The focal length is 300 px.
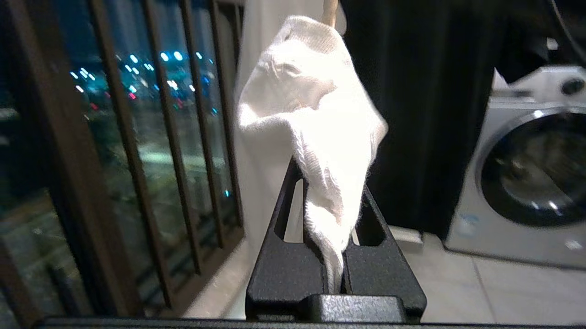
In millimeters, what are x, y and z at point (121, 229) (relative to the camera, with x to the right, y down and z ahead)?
(-356, 127, 610)

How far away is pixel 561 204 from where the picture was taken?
45.65 inches

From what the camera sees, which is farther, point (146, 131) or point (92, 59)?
point (146, 131)

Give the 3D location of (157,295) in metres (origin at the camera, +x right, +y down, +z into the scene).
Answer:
(-0.346, 0.326, 0.753)

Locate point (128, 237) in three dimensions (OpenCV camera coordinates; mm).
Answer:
(-353, 150, 633)

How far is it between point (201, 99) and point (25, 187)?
1.507 feet

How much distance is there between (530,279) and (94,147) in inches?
63.14

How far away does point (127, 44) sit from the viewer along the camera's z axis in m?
0.59

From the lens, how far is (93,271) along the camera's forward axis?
1.849 feet

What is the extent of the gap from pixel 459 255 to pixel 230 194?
110.4 centimetres

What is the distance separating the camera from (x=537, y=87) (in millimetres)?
1012

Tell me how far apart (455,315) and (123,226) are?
3.752ft

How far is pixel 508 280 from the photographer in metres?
1.24

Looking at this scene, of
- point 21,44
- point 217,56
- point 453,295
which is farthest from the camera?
point 453,295

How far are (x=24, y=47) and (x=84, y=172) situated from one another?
200 mm

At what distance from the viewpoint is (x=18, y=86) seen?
1.374 ft

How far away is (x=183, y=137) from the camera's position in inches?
30.25

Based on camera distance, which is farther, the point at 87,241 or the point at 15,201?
the point at 87,241

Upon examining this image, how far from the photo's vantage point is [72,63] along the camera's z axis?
0.48 m

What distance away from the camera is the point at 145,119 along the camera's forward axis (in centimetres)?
64.3

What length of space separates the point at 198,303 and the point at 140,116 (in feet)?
1.75

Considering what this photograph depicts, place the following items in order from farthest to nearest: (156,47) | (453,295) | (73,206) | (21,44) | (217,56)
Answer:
1. (453,295)
2. (217,56)
3. (156,47)
4. (73,206)
5. (21,44)

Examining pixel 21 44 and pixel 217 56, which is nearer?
pixel 21 44
